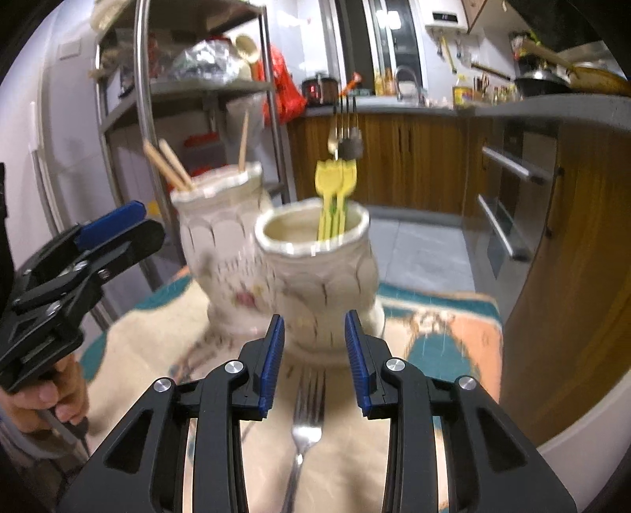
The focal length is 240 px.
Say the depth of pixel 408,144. Approximately 1.290 metres
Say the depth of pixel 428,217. Approximately 1.488 metres
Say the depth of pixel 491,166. Approximately 0.742 metres
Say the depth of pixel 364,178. Approximately 1.534 metres
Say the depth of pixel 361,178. Approximately 1.542 metres
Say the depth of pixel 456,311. Approximately 0.222 metres
